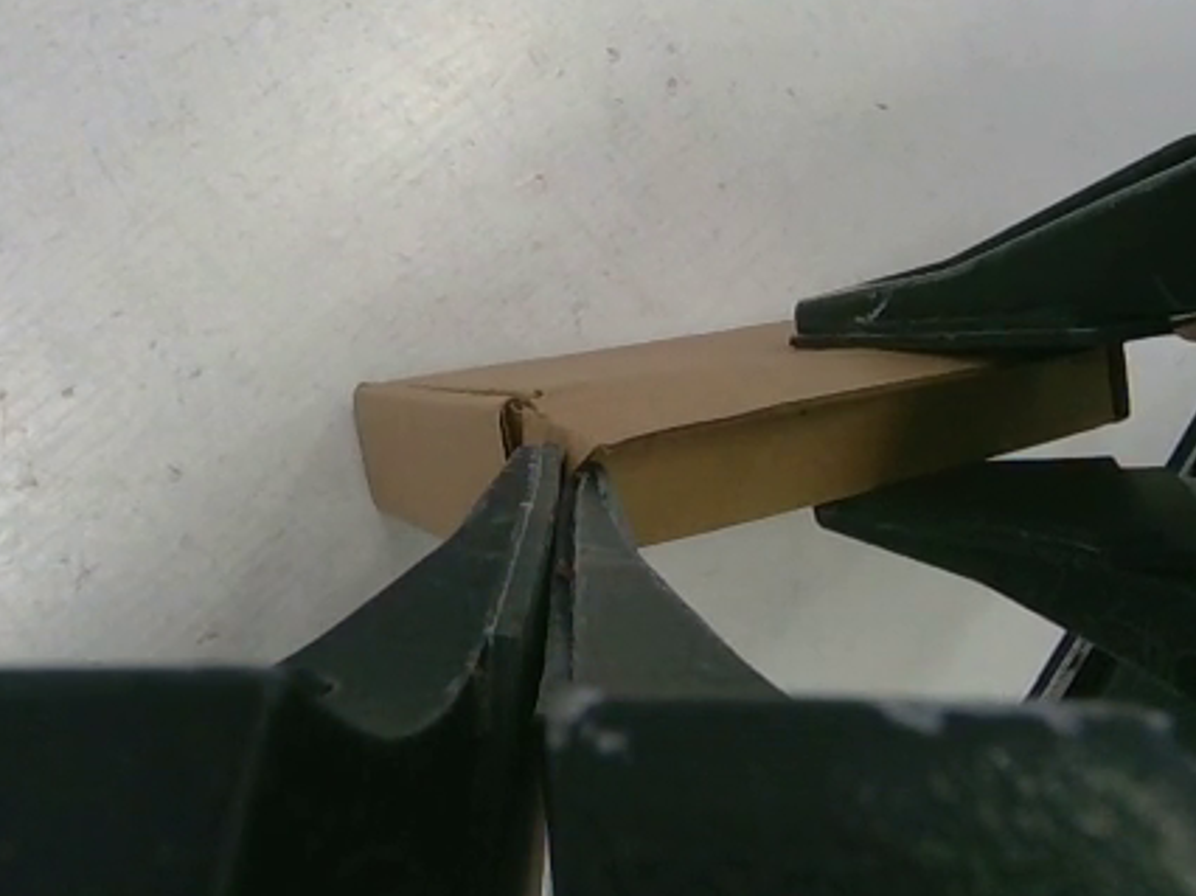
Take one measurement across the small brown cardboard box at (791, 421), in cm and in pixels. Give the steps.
Actual size ≈ 14.0 cm
Edges: (368, 484), (1124, 372)
Size in pixels = √((1124 − 368)² + (484 − 372)²) = 764 px
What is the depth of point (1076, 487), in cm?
16.9
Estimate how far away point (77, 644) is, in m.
0.197
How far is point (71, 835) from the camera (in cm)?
3.1
